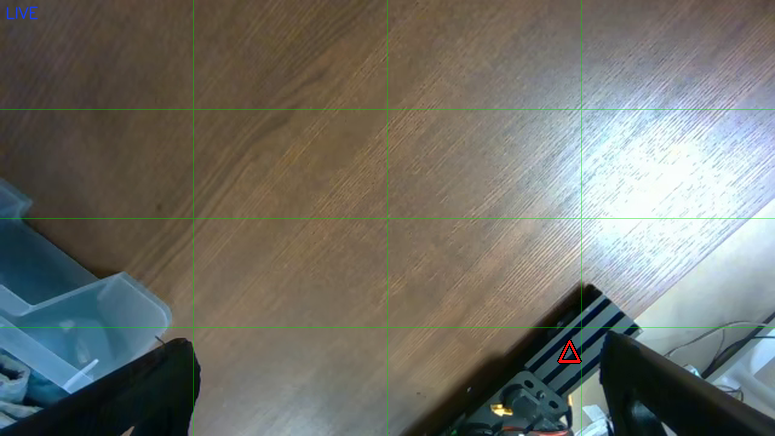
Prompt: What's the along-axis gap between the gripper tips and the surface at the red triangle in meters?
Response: 0.218

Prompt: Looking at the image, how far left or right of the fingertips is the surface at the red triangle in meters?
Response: right 0.178

